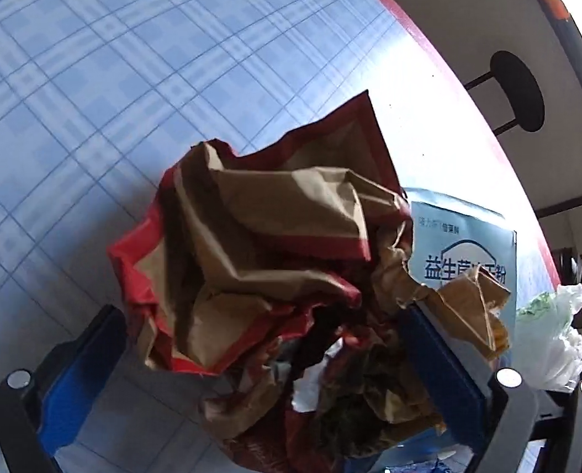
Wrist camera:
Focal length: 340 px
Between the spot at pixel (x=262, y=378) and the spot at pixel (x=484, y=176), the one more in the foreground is the spot at pixel (x=262, y=378).
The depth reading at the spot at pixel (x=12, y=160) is 96 millimetres.
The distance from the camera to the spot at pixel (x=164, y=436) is 112 millimetres.
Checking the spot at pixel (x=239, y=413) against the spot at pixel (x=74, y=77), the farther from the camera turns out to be the spot at pixel (x=74, y=77).
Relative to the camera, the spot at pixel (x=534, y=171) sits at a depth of 1062 millimetres.
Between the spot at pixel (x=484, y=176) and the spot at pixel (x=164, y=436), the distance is 369 millimetres.
